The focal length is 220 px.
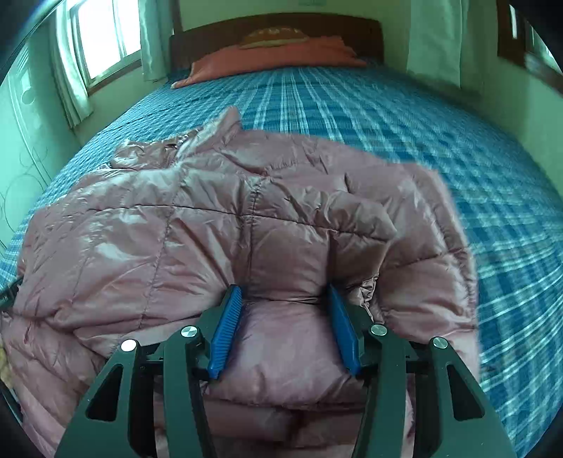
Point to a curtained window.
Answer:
(105, 36)

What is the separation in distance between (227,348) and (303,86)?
53.4 cm

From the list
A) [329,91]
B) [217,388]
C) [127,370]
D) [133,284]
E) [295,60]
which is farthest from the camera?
[295,60]

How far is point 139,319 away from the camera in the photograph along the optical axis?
8.6cm

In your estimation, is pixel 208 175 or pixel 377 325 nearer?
pixel 377 325

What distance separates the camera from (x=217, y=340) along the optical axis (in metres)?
0.067

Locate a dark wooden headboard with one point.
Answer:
[274,21]

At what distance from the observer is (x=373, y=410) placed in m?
0.037

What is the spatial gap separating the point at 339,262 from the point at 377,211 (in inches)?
1.22

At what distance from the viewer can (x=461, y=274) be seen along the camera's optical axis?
0.072 meters

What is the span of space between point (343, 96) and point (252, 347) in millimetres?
447

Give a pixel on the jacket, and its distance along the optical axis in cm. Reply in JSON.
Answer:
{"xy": [210, 225], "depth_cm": 11.1}

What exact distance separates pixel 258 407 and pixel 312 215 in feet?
0.303

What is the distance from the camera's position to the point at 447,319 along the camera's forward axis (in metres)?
0.065

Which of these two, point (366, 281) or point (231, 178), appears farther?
point (231, 178)

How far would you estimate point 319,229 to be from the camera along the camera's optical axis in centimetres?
10.4

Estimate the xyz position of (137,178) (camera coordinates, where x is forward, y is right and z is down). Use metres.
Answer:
(0.129, -0.109, -0.043)

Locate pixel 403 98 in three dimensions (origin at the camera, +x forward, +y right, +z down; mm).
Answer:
(370, 276, -317)

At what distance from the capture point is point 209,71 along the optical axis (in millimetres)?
810

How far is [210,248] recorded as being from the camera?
0.108 m
